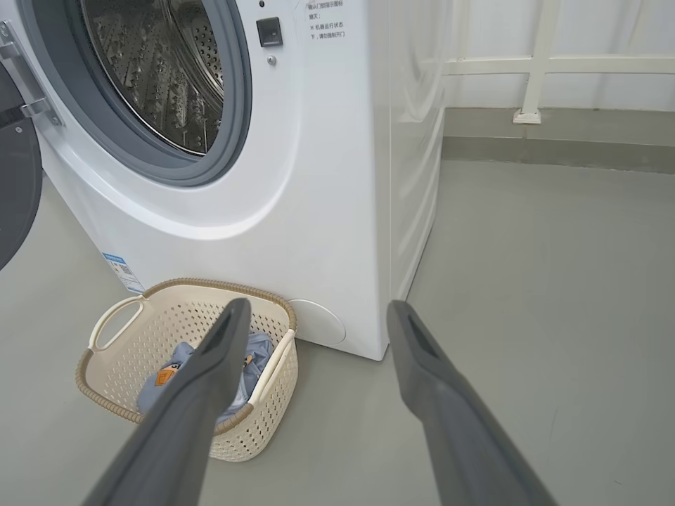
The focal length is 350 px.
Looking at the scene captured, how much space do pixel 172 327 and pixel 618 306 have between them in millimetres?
734

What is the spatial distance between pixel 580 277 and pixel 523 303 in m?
0.13

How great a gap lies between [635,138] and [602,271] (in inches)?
19.21

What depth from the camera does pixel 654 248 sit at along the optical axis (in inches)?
26.63

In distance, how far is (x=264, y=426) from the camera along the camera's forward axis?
16.30 inches

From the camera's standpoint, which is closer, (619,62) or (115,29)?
(115,29)

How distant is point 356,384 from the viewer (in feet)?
1.71

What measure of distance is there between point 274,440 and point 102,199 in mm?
457

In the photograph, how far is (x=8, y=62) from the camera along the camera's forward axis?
1.296 ft

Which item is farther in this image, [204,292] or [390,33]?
[204,292]

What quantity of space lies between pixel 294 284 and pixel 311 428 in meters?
0.20

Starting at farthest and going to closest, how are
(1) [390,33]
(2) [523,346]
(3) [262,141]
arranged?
(2) [523,346], (3) [262,141], (1) [390,33]

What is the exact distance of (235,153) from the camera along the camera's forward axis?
1.298ft

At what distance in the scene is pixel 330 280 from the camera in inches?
17.44

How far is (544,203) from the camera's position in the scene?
834 millimetres

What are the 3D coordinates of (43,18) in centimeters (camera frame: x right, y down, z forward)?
(-35.5, -28.5, 37.1)

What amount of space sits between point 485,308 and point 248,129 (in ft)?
1.57

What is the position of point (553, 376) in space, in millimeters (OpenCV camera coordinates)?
(299, 172, 501)

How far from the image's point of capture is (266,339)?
1.564 ft

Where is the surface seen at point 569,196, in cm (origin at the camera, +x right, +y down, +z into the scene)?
(54.2, -13.2, 84.4)

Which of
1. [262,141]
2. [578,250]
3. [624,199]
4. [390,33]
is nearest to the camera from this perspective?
[390,33]

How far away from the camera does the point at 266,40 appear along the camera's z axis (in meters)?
0.30

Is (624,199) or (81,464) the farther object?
(624,199)
